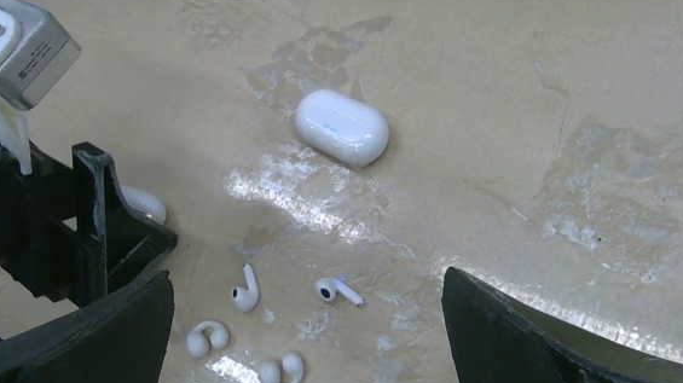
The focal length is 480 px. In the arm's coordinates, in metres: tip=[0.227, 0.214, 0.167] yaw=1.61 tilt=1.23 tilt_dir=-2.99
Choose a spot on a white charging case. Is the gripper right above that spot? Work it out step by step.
White charging case: pixel (340, 125)
Spot straight below the gripper: (385, 330)
Error right in the image ≈ -0.018 m
Error up in the image ≈ 0.127 m
Image right, in the arm's axes = (cos(yaw), sin(yaw)) = (cos(1.61), sin(1.61)) = (-0.039, 0.999)
Image up, in the arm's axes = (-sin(yaw), cos(yaw)) = (-0.999, -0.039)
Move = error right × image right + error up × image up = -0.018 × (-0.039, 0.999) + 0.127 × (-0.999, -0.039) = (-0.126, -0.023) m
New position = tip + move = (0.227, 0.214) + (-0.126, -0.023) = (0.101, 0.191) m
Distance to move = √((-0.126)² + (-0.023)²) = 0.128 m
Lined up (within 0.02 m)? 0.128 ≥ 0.02, so no
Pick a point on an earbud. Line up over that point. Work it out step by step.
Earbud: pixel (197, 342)
Spot straight below the gripper: (385, 330)
Error right in the image ≈ -0.120 m
Error up in the image ≈ -0.004 m
Image right, in the arm's axes = (cos(yaw), sin(yaw)) = (cos(1.61), sin(1.61)) = (-0.039, 0.999)
Image up, in the arm's axes = (-sin(yaw), cos(yaw)) = (-0.999, -0.039)
Move = error right × image right + error up × image up = -0.120 × (-0.039, 0.999) + (-0.004) × (-0.999, -0.039) = (0.009, -0.120) m
New position = tip + move = (0.227, 0.214) + (0.009, -0.120) = (0.236, 0.094) m
Distance to move = √(0.009² + (-0.120)²) = 0.120 m
Lined up before moving (within 0.02 m)? 0.120 ≥ 0.02, so no
